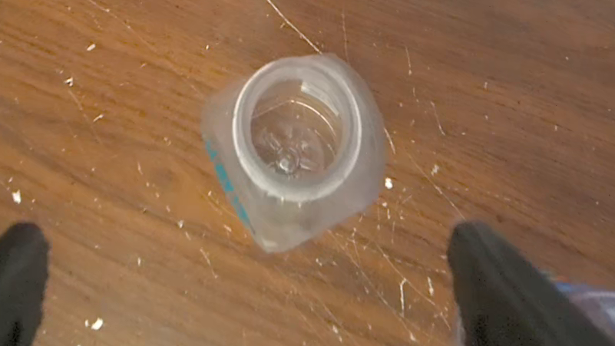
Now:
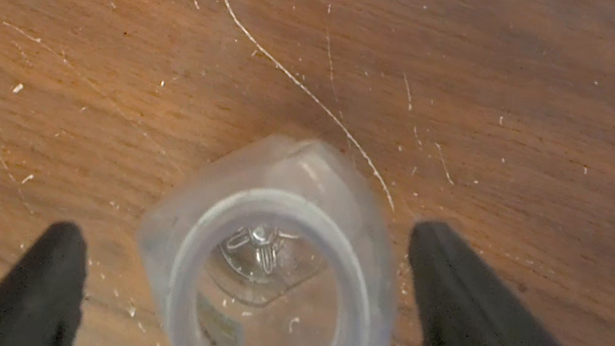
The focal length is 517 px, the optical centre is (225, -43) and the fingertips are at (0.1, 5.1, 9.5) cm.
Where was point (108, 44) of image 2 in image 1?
[164, 14]
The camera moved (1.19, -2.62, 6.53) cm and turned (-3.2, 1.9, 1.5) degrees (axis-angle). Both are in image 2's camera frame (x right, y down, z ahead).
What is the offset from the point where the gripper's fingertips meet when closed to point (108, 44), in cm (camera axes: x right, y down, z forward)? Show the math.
In image 1: (164, 14)
Lens distortion: small
Corrected for the turn = (164, 14) rotated by (3.2, -1.9, -1.5) degrees = (148, -13)
Disparity in y = -13 - 44 = -57 px
Pixels from centre = -13 - (-43) = 30 px
Depth = (focal length * move down - pixels from centre * move ahead) / disparity = (517 * (-2.62) - 30 * 6.53) / (-57) = (-1354.54 - 195.9) / (-57) = -1550.44 / (-57) = 27.2 cm
Right of the camera ~ -6.2 cm
Down from the camera ~ 4.3 cm
Offset = (right, down, depth) - fingertips = (-6.2, 4.3, 27.2) - (0.1, 5.1, 9.5) = (-6.3, -0.8, 17.7) cm
Would closing now pinch that exact spot? no
